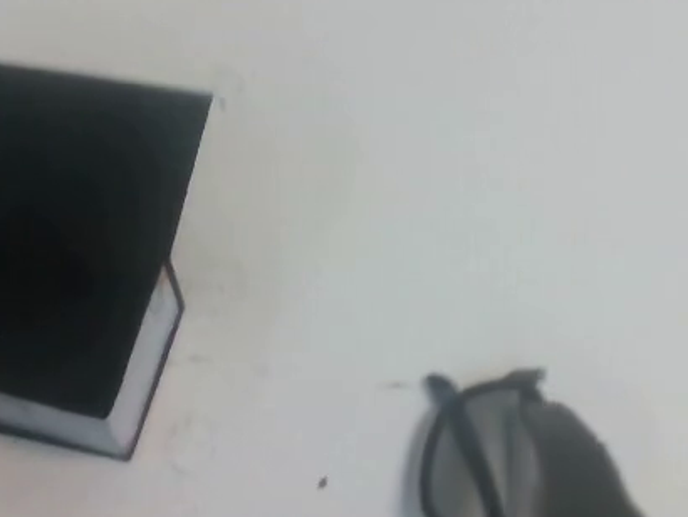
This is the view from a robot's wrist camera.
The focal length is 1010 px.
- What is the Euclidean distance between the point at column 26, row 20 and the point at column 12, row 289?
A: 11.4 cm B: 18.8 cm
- B
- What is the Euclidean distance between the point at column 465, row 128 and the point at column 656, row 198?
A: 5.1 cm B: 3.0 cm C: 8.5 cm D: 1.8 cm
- C
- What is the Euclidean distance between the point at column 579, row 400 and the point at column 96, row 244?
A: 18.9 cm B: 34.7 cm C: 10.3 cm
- A
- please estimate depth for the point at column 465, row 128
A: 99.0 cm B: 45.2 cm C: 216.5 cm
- B
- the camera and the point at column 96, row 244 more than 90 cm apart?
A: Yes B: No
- B
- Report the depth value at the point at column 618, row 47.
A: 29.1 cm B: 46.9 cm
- B
